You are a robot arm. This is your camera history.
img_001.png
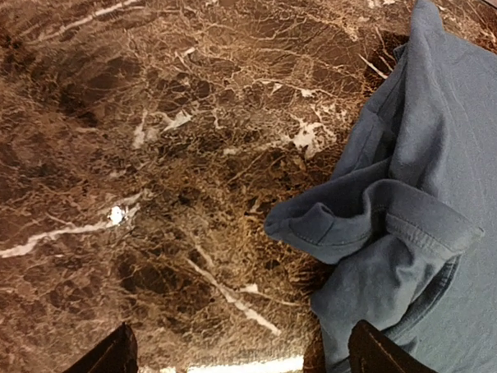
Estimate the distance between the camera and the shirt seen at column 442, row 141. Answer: about 150 millimetres
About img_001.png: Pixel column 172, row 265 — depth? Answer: about 175 millimetres
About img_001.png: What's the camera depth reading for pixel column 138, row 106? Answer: about 182 millimetres
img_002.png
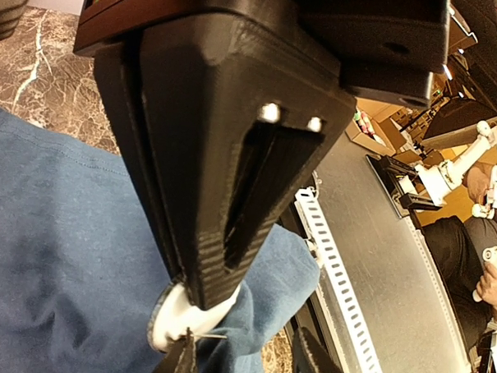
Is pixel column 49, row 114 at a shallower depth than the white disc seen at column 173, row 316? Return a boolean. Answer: false
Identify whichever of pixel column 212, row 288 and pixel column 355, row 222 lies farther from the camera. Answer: pixel column 355, row 222
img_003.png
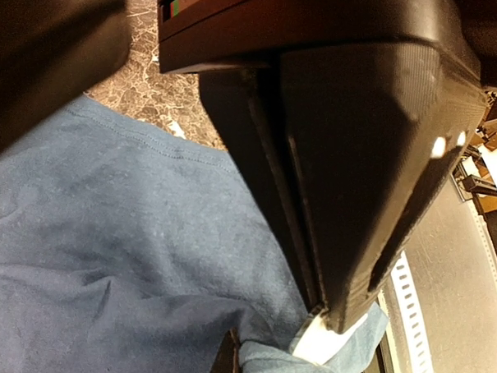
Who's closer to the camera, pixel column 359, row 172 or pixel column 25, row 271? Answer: pixel column 359, row 172
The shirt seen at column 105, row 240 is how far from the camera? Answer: about 152 millimetres
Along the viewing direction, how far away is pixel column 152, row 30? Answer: about 275 millimetres
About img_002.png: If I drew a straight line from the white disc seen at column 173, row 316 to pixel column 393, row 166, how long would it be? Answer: about 708 millimetres
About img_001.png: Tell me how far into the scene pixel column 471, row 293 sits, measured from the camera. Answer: about 210 millimetres
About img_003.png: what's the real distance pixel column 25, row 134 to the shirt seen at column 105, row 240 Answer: about 103 millimetres
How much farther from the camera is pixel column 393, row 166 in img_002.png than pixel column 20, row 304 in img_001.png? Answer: 505 millimetres
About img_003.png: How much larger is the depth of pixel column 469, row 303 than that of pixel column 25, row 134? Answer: about 145 millimetres
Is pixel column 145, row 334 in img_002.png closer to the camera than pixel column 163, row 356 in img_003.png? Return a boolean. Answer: false
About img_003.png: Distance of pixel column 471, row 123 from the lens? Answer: about 47 millimetres
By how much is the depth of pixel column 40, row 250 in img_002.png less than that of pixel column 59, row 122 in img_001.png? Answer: 33 millimetres
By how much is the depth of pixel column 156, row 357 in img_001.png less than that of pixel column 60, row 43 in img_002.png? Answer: 79 millimetres
